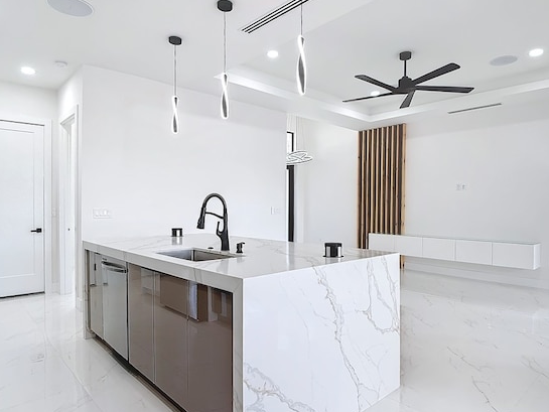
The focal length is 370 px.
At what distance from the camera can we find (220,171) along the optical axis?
17.5 ft

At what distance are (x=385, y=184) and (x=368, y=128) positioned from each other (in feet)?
3.80

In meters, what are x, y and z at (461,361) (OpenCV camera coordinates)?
(1.41, 1.17, 2.80)

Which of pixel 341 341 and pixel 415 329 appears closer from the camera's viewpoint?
pixel 341 341

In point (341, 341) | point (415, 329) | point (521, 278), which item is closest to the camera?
point (341, 341)

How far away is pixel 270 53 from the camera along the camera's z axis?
4.41 metres

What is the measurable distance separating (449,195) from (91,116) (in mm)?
5533

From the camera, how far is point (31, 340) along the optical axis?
10.9 ft

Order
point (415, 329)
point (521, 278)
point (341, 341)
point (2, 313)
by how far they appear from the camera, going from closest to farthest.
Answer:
point (341, 341) < point (415, 329) < point (2, 313) < point (521, 278)

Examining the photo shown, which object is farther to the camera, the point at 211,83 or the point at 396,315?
the point at 211,83

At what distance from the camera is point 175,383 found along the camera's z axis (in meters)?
2.09

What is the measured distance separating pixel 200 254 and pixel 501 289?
4633 mm

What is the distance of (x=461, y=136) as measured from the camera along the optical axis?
6170 millimetres

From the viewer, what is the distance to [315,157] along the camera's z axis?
8.55 metres

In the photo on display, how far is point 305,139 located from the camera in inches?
345

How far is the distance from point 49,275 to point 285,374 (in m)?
4.57

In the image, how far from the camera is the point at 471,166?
6.06 metres

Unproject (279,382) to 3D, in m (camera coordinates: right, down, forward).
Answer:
(0.02, 0.81, 1.74)

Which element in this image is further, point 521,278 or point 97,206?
point 521,278

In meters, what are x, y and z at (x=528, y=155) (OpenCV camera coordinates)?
(3.80, -0.75, 5.45)

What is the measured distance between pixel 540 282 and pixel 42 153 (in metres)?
7.21

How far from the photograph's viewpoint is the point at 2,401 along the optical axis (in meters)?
2.32

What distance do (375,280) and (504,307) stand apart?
3090mm
